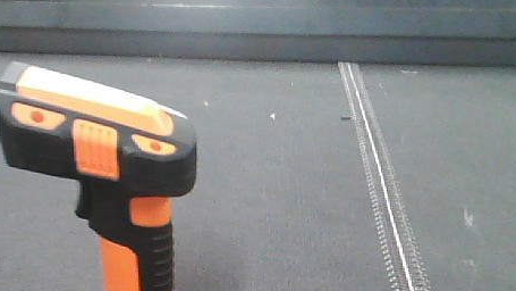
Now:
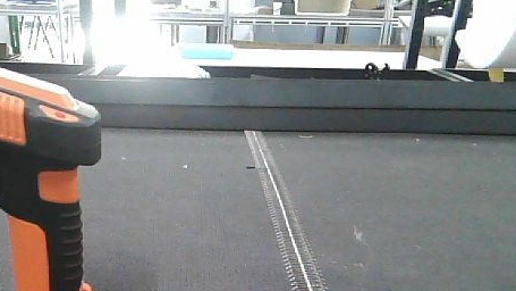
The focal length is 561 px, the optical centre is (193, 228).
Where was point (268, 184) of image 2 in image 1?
[365, 144]
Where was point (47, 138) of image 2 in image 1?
[141, 173]
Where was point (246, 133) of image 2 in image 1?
[340, 66]
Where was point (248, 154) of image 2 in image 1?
[343, 98]
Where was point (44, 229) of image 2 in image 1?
[136, 251]
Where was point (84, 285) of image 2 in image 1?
out of view
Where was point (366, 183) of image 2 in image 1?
[479, 143]
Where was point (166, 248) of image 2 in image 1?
[254, 229]
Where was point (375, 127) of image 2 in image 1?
[492, 61]
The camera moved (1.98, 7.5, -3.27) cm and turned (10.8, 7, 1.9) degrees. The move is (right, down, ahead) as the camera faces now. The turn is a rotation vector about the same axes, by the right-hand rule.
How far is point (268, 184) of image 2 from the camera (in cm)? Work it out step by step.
In image 1: (365, 144)
Lens distortion: small
Corrected for the turn = (365, 144) rotated by (-10.8, -7, -1.9) degrees = (290, 247)
Shift in y = 247 - 184 = 63 px
Pixels from centre = 247 - 228 = 19 px
Depth = (focal length · move down - pixels from centre · move ahead) / shift = (561 · 7.5 - 19 · (-3.27)) / 63 = (4207.5 - (-62.13)) / 63 = 4269.63 / 63 = 67.8 cm
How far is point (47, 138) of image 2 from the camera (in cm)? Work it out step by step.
In image 1: (141, 173)
Lens distortion: small
Corrected for the turn = (141, 173) rotated by (-10.8, -7, -1.9) degrees = (71, 282)
Shift in y = 282 - 138 = 144 px
Pixels from centre = 282 - 228 = 54 px
Depth = (focal length · move down - pixels from centre · move ahead) / shift = (561 · 7.5 - 54 · (-3.27)) / 144 = (4207.5 - (-176.58)) / 144 = 4384.08 / 144 = 30.4 cm
